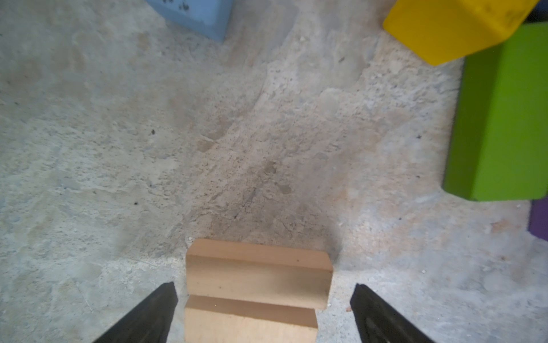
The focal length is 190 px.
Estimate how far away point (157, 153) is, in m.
0.099
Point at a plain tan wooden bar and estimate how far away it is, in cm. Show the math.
Position in the image: (276, 275)
Endpoints: (186, 265), (330, 281)
Apparent span = √((330 − 186)² + (281 − 265)²) = 145 px
Actual span ≈ 7.4 cm
Depth = focal length × actual span / apparent span = 190 × 7.4 / 145 = 9.7 cm
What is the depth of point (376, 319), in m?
0.075
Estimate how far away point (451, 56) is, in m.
0.071
